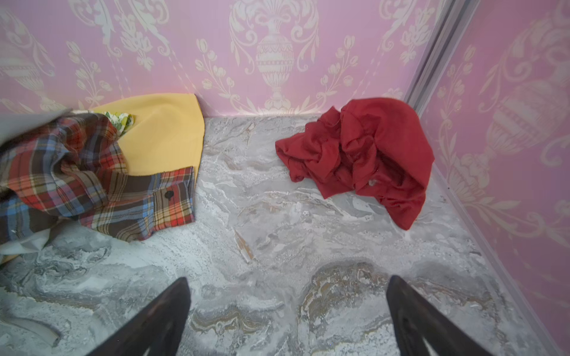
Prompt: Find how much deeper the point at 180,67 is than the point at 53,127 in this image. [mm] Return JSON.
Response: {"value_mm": 139}

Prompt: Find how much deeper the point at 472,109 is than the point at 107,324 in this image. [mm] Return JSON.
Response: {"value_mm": 125}

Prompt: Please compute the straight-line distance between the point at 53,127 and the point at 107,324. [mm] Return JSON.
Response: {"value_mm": 272}

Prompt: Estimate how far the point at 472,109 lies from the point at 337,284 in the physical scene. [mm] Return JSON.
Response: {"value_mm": 364}

